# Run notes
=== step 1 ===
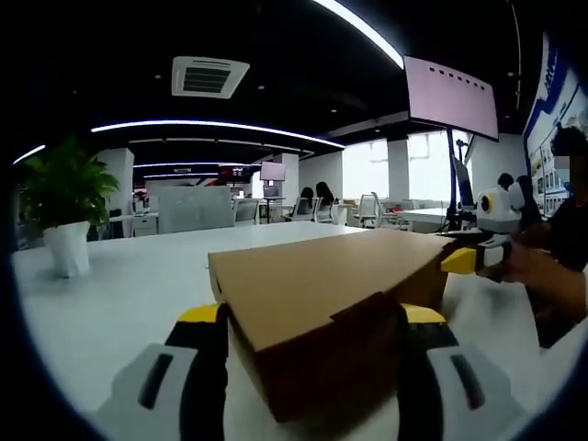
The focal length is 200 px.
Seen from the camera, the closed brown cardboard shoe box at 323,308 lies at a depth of 0.09 meters.
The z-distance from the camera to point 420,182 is 4.24 meters.
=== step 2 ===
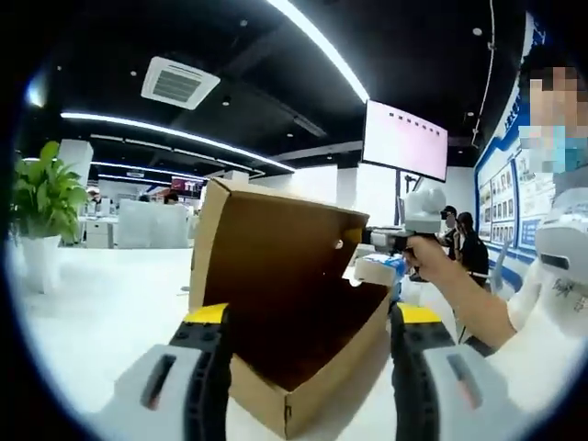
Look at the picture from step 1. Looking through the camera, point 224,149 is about 5.35 meters away.
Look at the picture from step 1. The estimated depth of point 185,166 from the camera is 4.92 meters.
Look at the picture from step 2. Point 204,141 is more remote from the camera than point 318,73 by 1.56 meters.
